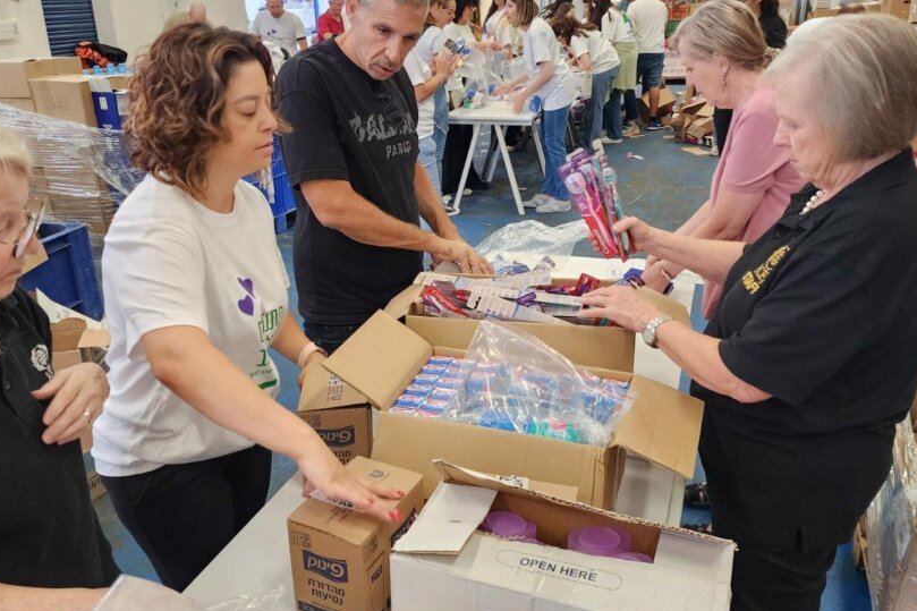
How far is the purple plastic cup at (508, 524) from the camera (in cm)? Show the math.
Endpoints: (482, 522), (536, 536)
True size ≈ 8.0 cm
Apparent size = √((536 - 482)² + (536 - 522)²) = 56 px
Focal length ≈ 720 px
Distance from the camera = focal length · true size / apparent size = 720 · 8.0 / 56 = 102.9 cm
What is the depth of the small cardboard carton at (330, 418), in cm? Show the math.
Endpoints: (301, 372), (371, 449)
True size ≈ 20.5 cm
Apparent size = √((371 - 301)² + (449 - 372)²) = 104 px
Distance from the camera = focal length · true size / apparent size = 720 · 20.5 / 104 = 141.9 cm
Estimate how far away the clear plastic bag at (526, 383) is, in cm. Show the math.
Endpoints: (460, 366), (621, 418)
True size ≈ 30.6 cm
Apparent size = √((621 - 460)² + (418 - 366)²) = 169 px
Distance from the camera = focal length · true size / apparent size = 720 · 30.6 / 169 = 130.4 cm
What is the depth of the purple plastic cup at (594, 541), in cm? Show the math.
Endpoints: (566, 539), (630, 543)
True size ≈ 8.8 cm
Apparent size = √((630 - 566)² + (543 - 539)²) = 64 px
Distance from the camera = focal length · true size / apparent size = 720 · 8.8 / 64 = 99.0 cm
